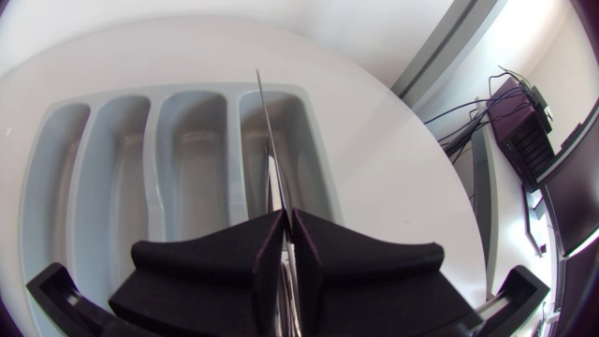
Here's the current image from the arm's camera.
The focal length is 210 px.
The surface at <373, 100> and the surface at <275, 108> are 20.1 centimetres apart.
The surface at <131, 30> and the surface at <164, 166> are 35.6 centimetres apart.
Between the surface at <275, 108> and the surface at <373, 100>, the greater distance from the camera belongs to the surface at <373, 100>.
The actual distance between the surface at <404, 223> and the surface at <257, 227> is close to 21.3 centimetres.
The surface at <257, 227> sits 6.9 centimetres from the camera.
The distance from the camera to the surface at <215, 68> is 26.2 centimetres.
